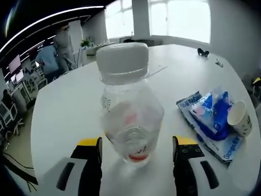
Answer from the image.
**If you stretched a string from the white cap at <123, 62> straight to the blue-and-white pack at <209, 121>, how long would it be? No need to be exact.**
about 21 cm

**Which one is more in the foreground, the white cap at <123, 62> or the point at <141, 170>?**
the white cap at <123, 62>

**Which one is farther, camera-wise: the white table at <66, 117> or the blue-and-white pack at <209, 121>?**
the white table

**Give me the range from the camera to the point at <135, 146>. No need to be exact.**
about 7 cm

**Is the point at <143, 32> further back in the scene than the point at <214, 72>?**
yes

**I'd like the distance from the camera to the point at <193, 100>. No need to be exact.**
about 23 cm

